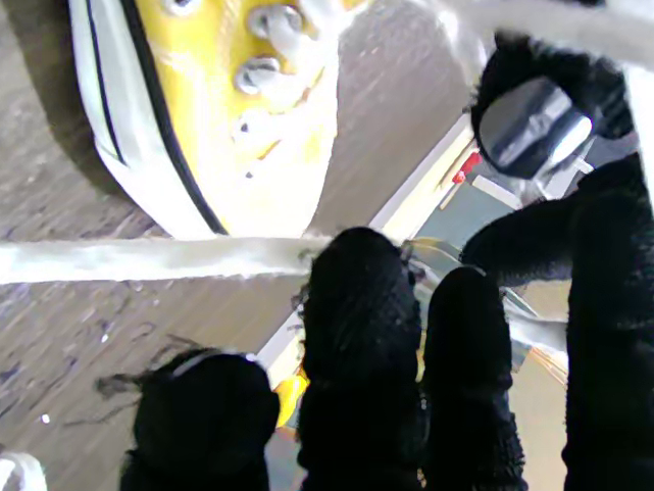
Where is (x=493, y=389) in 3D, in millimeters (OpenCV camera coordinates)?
(34, 30, 109)

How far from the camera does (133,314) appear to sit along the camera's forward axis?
0.881 ft

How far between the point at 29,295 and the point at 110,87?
89mm

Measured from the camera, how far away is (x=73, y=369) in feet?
0.83

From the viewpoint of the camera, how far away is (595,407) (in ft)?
0.29

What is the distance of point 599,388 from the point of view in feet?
0.29

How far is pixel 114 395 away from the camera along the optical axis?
12.00 inches

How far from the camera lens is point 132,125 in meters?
0.15

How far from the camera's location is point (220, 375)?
86 mm

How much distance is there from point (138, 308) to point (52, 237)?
0.275 ft

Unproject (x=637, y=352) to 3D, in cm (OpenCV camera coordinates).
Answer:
(5.3, 1.8, 8.7)

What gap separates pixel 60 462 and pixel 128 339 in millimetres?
76

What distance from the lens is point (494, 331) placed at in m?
0.11

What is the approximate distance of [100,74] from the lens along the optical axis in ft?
0.48

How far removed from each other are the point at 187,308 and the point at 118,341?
0.05 meters

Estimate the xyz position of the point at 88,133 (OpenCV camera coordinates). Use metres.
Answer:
(-0.067, -0.032, 0.178)
